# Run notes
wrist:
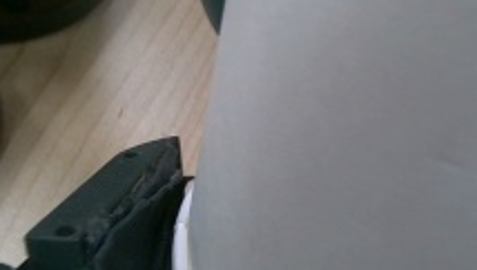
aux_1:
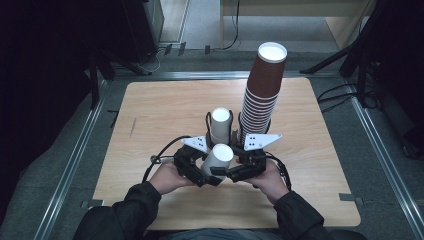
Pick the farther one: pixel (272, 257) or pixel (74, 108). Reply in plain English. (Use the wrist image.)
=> Checking pixel (272, 257) against pixel (74, 108), the farther from the camera turns out to be pixel (74, 108).
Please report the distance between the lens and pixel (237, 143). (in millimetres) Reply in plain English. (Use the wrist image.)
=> The camera sees pixel (237, 143) at a depth of 64 millimetres.
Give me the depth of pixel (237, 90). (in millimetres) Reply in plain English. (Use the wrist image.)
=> Pixel (237, 90) sits 63 millimetres from the camera.
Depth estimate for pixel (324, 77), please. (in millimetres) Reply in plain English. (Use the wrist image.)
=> The scene depth at pixel (324, 77) is 52 millimetres.
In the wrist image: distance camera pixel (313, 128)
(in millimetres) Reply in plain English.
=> From the look of it, pixel (313, 128) is 54 millimetres from the camera.
